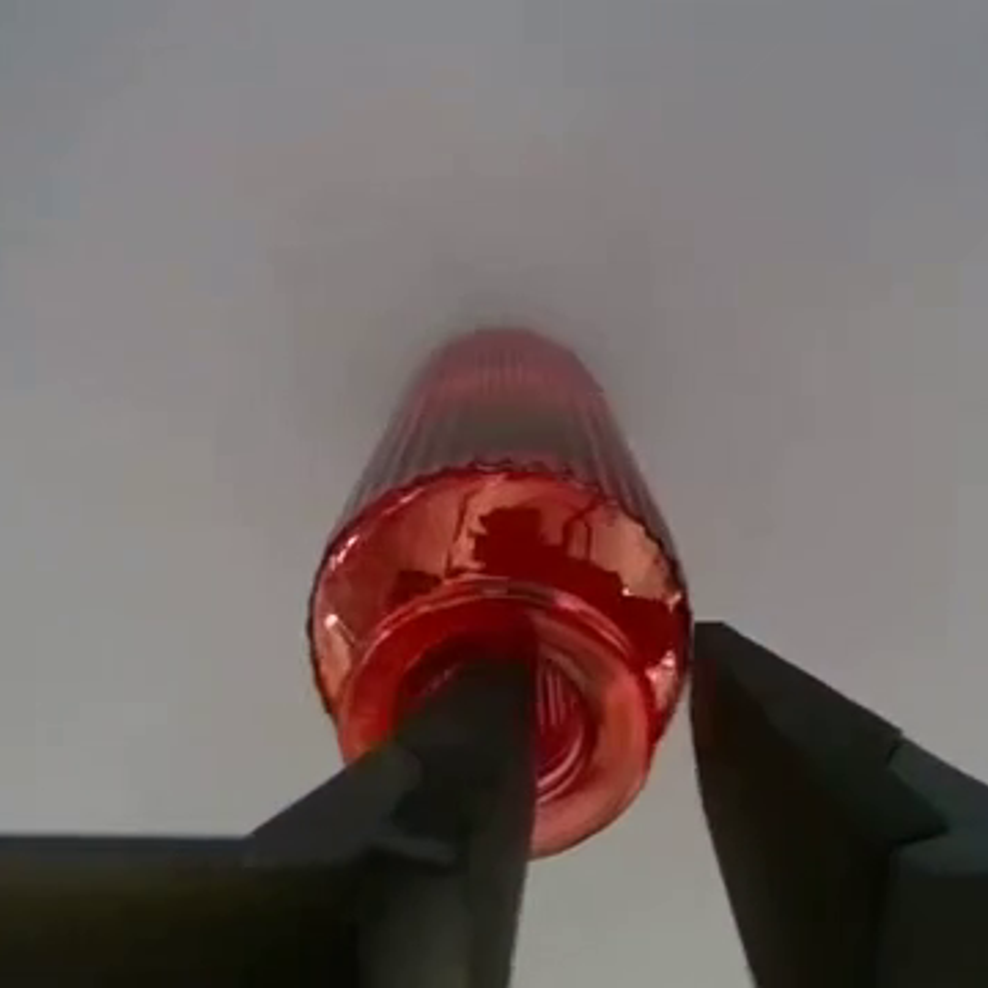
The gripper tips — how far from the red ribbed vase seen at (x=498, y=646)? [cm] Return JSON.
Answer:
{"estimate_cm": 2.0}
